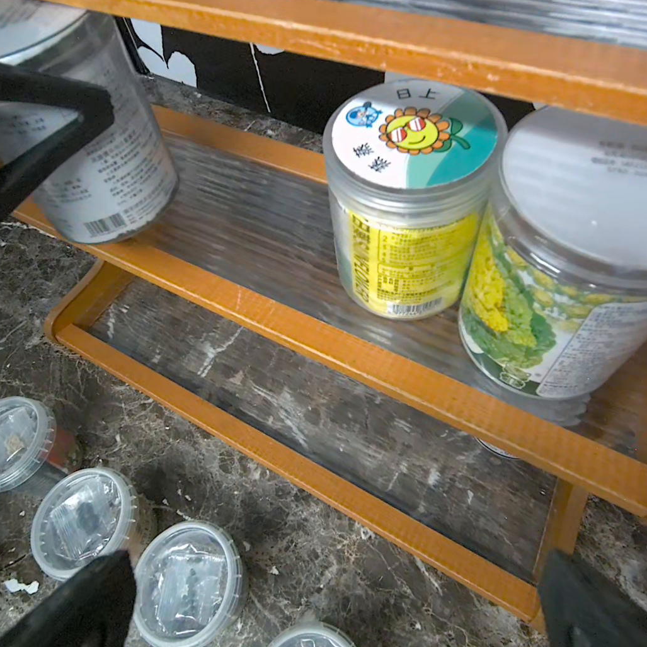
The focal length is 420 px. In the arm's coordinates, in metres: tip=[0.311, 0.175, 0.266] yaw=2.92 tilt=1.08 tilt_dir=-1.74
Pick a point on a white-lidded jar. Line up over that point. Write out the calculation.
White-lidded jar: pixel (414, 139)
Spot straight below the gripper: (367, 625)
Offset right in the picture ~ 0.035 m
Offset up in the picture ~ 0.163 m
Picture right, in the arm's axes = (cos(yaw), sin(yaw)) = (cos(2.92), sin(2.92)) = (-0.976, 0.220)
Picture up, in the arm's axes = (-sin(yaw), cos(yaw)) = (-0.220, -0.976)
Move = offset right * picture right + offset up * picture up = 0.035 * (-0.976, 0.220) + 0.163 * (-0.220, -0.976) = (-0.070, -0.151) m
Goal = tip + move = (0.311, 0.175) + (-0.070, -0.151) = (0.241, 0.024) m
Length of the move = sqrt((-0.070)**2 + (-0.151)**2) = 0.166 m
Lined up to begin with (within 0.02 m)? 0.166 >= 0.02, so no
